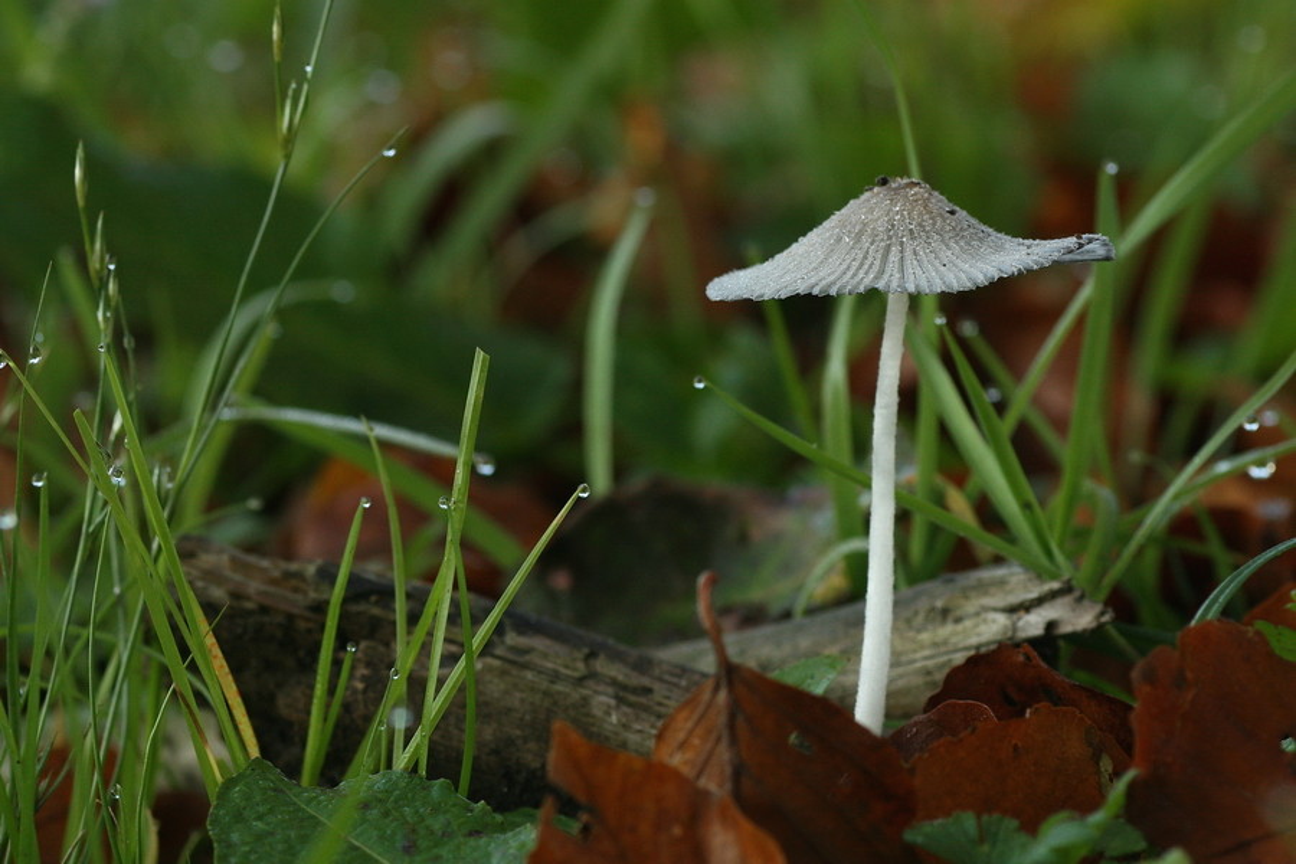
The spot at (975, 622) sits 28.0 centimetres from the camera.
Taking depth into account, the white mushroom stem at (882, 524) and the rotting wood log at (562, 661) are 5.7 centimetres apart.
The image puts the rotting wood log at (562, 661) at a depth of 27.2 centimetres.
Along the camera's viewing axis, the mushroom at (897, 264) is 22.7 centimetres out.
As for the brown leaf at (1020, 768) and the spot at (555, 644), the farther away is the spot at (555, 644).
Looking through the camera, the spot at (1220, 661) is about 22.9 centimetres away.
